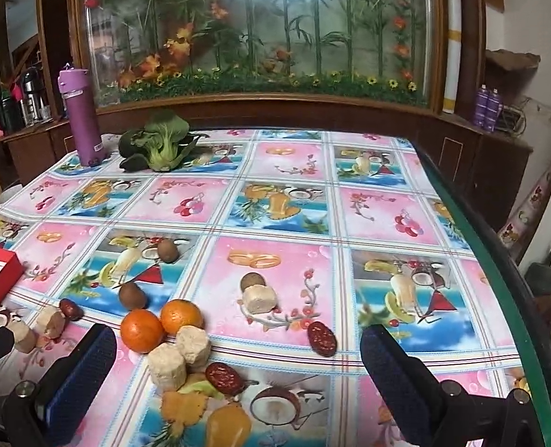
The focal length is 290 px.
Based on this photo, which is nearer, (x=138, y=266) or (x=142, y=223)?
(x=138, y=266)

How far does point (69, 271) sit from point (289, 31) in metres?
1.318

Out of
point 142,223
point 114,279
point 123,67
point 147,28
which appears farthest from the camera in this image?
point 123,67

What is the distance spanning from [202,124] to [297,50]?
1.886 feet

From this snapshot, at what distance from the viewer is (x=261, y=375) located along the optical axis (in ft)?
0.616

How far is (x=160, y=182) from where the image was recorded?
17.40 inches

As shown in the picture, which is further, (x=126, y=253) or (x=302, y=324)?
(x=126, y=253)

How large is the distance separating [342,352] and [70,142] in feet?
5.412

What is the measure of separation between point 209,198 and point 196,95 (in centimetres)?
107.5

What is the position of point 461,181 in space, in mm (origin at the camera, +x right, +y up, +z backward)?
(938, 219, -1232)

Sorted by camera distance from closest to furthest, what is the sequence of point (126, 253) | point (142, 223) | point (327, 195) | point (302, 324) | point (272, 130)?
point (302, 324)
point (126, 253)
point (142, 223)
point (327, 195)
point (272, 130)

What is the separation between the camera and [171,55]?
1.148 metres

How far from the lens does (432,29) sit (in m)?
1.021

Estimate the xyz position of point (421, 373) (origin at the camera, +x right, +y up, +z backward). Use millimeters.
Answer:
(47, -44, -73)

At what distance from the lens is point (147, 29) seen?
1085mm

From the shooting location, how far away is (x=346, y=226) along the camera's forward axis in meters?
0.348

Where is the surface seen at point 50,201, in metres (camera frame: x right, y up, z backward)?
(-0.389, 0.046, -0.398)

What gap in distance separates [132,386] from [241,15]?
4.628ft

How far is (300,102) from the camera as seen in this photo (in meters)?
1.213

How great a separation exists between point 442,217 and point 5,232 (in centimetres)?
67.6

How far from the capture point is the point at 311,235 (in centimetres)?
32.9

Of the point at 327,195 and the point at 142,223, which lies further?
the point at 327,195

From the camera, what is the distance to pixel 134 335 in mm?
180
